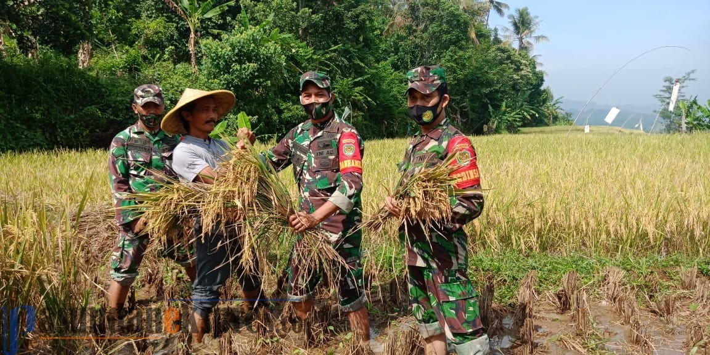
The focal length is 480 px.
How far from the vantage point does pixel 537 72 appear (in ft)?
149

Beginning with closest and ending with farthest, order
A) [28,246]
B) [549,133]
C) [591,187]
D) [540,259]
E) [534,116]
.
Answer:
[28,246] < [540,259] < [591,187] < [549,133] < [534,116]

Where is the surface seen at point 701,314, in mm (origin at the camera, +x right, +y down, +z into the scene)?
(2455, 971, 3398)

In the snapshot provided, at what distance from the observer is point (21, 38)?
1312 cm

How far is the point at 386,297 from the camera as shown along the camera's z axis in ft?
12.5

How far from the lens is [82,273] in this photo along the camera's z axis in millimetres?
3164

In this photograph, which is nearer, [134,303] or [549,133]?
[134,303]

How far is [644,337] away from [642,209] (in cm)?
220

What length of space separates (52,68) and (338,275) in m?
13.1

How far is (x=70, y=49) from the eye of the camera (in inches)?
523

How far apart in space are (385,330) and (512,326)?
0.90 meters

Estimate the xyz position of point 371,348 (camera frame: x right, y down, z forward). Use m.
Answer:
(0.11, 1.10, 3.09)

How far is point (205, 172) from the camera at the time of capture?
8.72 feet

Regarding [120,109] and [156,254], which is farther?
[120,109]

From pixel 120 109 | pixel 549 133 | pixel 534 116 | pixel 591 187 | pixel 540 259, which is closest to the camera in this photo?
pixel 540 259

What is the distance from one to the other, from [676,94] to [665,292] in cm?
1392

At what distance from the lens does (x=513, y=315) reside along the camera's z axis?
3484 millimetres

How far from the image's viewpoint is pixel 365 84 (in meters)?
22.9

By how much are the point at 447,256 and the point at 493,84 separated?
32322mm

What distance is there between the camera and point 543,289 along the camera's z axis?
388 cm

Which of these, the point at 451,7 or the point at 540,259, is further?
the point at 451,7

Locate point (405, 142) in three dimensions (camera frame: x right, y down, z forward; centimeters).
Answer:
(173, -122, 1656)

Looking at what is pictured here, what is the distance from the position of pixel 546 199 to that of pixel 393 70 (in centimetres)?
2482
